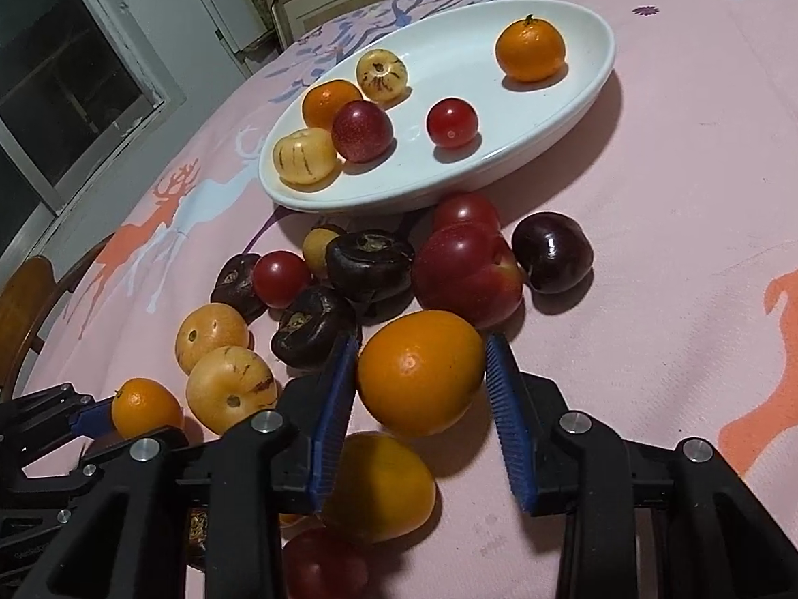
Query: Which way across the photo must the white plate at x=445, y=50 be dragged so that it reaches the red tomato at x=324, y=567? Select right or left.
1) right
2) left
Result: 2
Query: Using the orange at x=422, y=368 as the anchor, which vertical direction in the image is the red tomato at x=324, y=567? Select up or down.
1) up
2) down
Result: 2
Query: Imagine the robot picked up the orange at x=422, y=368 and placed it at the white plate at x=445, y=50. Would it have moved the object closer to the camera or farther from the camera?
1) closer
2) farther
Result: 2
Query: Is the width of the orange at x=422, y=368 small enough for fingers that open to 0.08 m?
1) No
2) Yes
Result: 2
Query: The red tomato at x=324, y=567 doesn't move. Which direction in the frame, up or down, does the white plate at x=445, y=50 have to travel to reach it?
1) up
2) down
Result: 2
